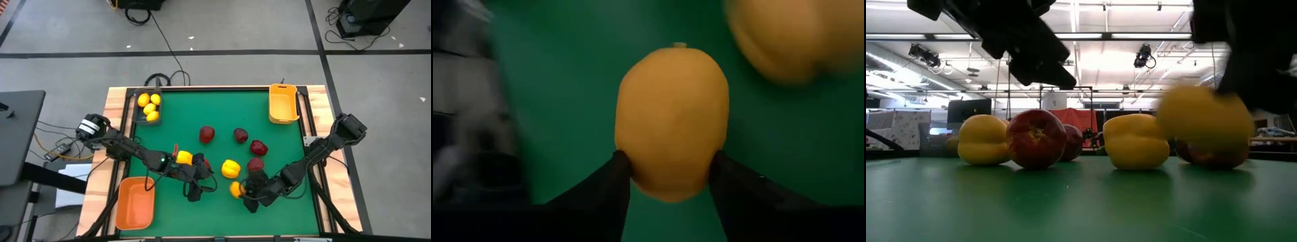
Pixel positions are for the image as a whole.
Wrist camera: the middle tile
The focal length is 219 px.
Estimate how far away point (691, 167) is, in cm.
9.5
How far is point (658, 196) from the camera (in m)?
0.11
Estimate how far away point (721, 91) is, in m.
0.10
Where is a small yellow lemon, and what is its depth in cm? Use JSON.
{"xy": [672, 121], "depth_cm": 9.0}
